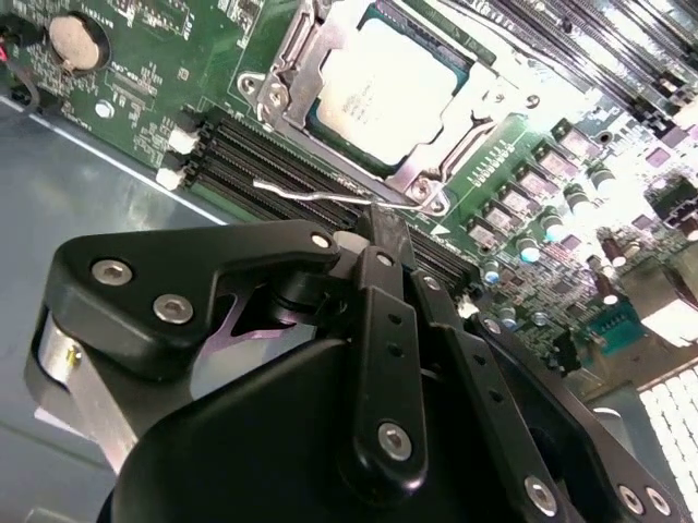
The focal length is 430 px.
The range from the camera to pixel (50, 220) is 16.2 cm.
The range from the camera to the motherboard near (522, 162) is 17.4 cm.
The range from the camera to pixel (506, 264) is 20.5 cm.
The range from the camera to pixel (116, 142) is 19.9 cm.
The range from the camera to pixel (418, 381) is 7.7 cm.
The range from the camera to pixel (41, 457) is 11.6 cm.
